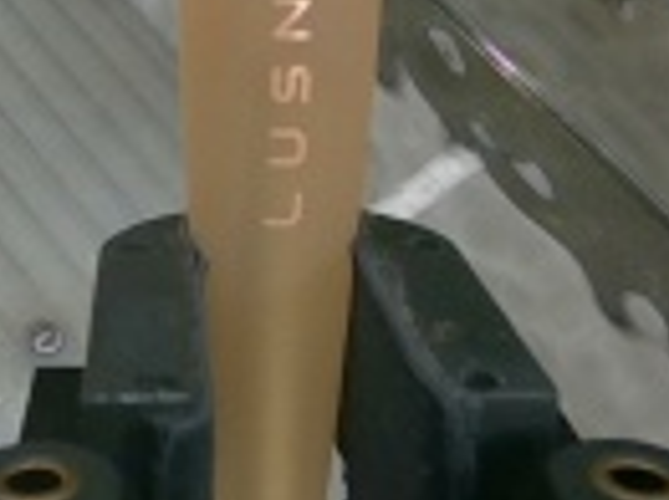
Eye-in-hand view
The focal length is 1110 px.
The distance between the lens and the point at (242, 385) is 8.7 cm.
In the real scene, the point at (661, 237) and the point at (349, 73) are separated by 12.6 cm, point to point.
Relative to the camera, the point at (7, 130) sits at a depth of 25.2 cm.
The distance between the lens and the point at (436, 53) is 21.1 cm.
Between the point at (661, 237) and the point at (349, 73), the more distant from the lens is the point at (661, 237).
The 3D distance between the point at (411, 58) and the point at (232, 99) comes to 14.1 cm.
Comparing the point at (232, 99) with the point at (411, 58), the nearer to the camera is the point at (232, 99).
